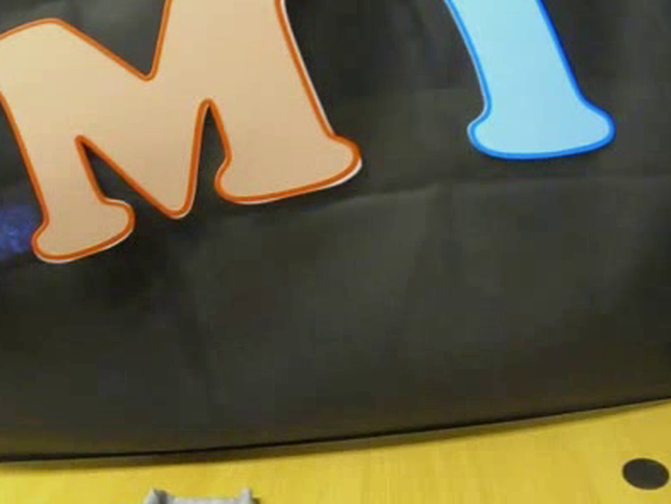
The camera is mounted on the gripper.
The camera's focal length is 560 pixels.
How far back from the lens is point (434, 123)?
57.5cm
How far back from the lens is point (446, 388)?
60.8cm
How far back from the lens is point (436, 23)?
56.5cm
